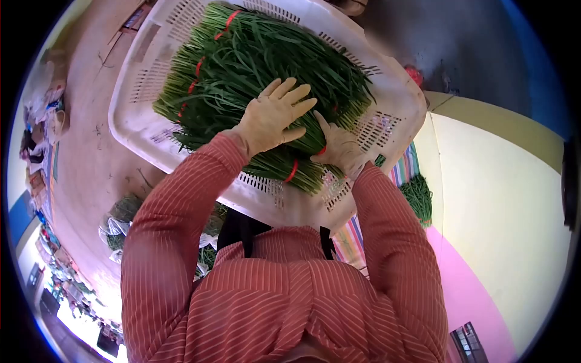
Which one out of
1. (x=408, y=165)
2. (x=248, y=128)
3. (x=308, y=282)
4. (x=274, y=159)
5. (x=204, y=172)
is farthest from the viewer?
(x=408, y=165)

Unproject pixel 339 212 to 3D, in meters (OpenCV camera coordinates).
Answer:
(0.122, 0.075, 0.468)

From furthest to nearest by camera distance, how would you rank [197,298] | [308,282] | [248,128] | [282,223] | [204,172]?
[282,223]
[248,128]
[204,172]
[308,282]
[197,298]

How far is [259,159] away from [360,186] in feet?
0.902

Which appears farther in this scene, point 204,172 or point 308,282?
point 204,172

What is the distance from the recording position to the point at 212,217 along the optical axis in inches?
45.99

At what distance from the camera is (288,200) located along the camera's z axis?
54.1 cm

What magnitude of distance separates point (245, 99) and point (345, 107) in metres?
0.300

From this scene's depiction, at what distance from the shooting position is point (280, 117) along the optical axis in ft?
0.944

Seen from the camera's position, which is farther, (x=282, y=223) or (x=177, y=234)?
(x=282, y=223)

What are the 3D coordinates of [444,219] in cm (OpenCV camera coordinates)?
(119.4, 27.8, 108.6)

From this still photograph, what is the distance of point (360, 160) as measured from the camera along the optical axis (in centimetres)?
37.1

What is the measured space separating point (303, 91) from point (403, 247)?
0.320m

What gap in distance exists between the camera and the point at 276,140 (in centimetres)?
30.6

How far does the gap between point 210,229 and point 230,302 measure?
3.531ft

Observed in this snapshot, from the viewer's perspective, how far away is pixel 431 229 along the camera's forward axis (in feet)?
4.461

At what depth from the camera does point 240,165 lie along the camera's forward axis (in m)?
0.285

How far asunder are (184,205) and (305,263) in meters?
0.187

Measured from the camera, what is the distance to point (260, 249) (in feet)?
1.239

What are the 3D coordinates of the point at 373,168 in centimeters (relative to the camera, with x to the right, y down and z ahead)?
(16.6, -3.2, 35.6)

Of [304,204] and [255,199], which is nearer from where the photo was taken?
[255,199]

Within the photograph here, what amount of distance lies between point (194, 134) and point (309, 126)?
291 millimetres

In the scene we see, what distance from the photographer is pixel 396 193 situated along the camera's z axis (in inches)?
12.34
